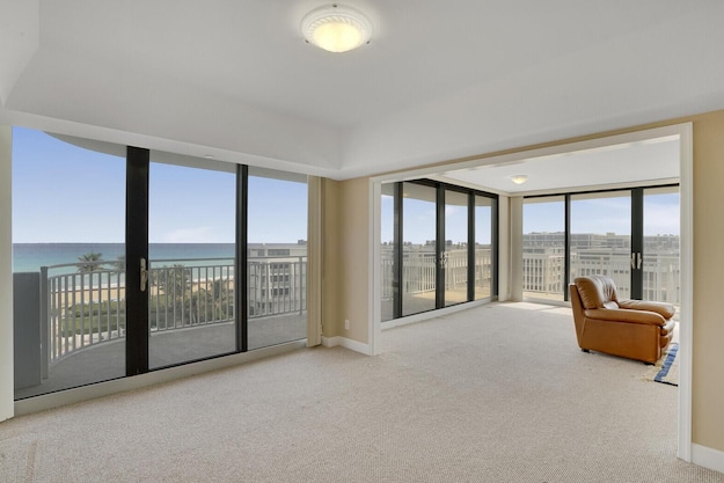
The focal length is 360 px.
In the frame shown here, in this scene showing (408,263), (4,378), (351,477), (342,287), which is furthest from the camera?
(408,263)

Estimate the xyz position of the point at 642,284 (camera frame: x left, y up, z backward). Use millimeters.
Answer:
(-4851, -741, -6290)

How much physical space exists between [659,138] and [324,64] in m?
2.25

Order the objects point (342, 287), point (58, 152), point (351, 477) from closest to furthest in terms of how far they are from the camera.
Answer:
1. point (351, 477)
2. point (58, 152)
3. point (342, 287)

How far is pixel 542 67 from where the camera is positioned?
251 cm

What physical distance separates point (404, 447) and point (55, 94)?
316cm

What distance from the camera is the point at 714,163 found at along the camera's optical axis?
208cm

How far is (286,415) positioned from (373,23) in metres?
2.67

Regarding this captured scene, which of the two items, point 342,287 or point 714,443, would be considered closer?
point 714,443

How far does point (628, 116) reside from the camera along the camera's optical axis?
2.25 metres

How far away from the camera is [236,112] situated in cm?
321

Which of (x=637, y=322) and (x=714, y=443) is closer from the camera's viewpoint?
(x=714, y=443)

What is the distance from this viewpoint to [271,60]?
8.02 feet

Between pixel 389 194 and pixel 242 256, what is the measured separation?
2467 millimetres

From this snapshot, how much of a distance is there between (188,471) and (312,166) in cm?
280

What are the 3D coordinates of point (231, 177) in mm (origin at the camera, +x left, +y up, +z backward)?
(1490, 725, -4126)

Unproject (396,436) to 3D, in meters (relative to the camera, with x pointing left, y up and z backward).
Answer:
(-0.23, -1.30, -2.42)

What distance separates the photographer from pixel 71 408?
110 inches

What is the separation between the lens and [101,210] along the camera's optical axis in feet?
10.6

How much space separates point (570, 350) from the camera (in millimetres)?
4309

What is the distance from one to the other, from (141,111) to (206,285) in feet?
8.59

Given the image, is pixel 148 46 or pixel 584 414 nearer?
pixel 148 46

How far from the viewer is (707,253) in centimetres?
211
